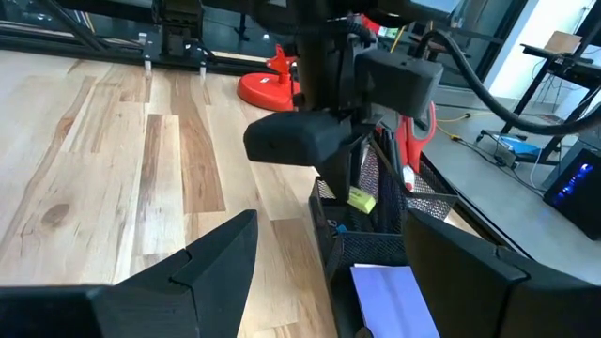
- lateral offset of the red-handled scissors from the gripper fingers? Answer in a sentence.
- The lateral offset of the red-handled scissors from the gripper fingertips is 9.7 centimetres to the right.
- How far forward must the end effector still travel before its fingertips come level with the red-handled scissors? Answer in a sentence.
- The gripper's remaining advance to be level with the red-handled scissors is 20.7 centimetres.
